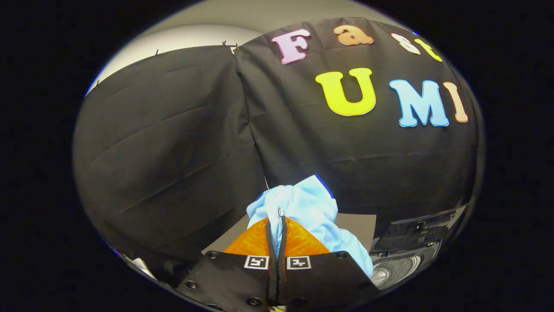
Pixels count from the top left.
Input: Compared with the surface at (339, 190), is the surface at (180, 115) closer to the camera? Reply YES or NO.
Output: YES
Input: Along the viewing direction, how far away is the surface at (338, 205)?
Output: Approx. 888mm
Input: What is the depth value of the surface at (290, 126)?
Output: Approx. 809mm
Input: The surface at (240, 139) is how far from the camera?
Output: Approx. 842mm
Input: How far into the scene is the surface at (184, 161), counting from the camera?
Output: Approx. 634mm
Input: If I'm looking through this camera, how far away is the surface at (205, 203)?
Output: Approx. 731mm
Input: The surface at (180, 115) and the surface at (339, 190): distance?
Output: Approx. 1079mm
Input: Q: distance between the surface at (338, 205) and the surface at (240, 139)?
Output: Approx. 820mm
